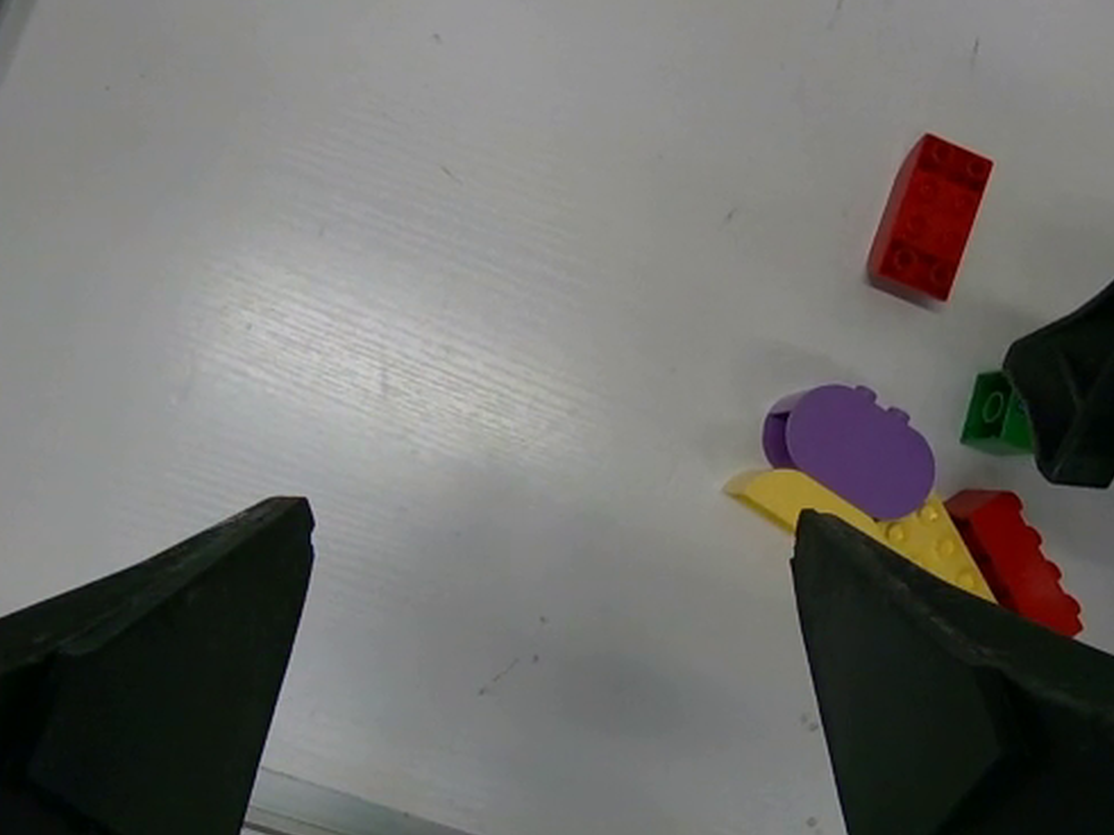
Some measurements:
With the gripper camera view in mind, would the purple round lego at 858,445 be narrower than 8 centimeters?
yes

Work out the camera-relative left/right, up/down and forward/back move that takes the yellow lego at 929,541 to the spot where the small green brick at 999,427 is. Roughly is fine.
right: 3 centimeters, up: 5 centimeters, forward: 1 centimeter

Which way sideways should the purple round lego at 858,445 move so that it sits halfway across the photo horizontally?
left

